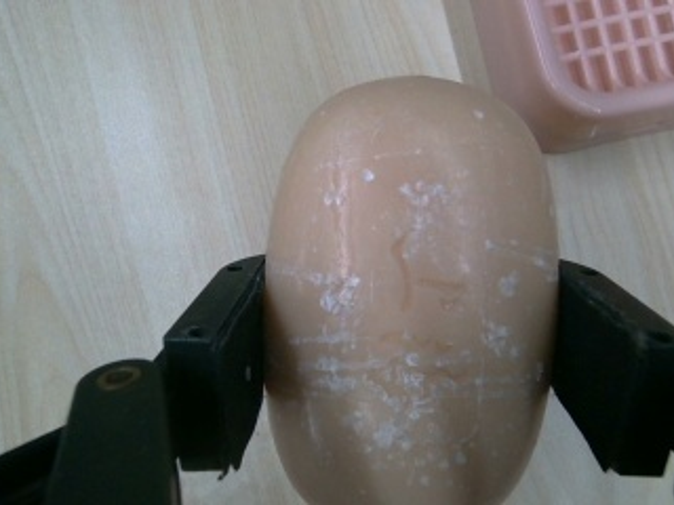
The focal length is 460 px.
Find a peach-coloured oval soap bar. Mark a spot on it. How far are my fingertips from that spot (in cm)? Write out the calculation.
Where the fingertips would meet: at (395, 278), depth ≈ 11.2 cm
Peach-coloured oval soap bar: at (413, 257), depth ≈ 6.9 cm
Forward = object depth - fingertip depth = 6.9 - 11.2 = -4.3 cm
Right of the fingertips ≈ -0.1 cm
Down from the fingertips ≈ -0.6 cm
Total distance = √(forward² + right² + down²) = √((-4.3)² + (-0.1)² + (-0.6)²) = 4.3 cm
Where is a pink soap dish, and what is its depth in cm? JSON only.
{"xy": [611, 68], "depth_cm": 14.9}
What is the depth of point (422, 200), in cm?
6.9
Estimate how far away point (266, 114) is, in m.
0.166
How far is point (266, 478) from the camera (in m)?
0.158
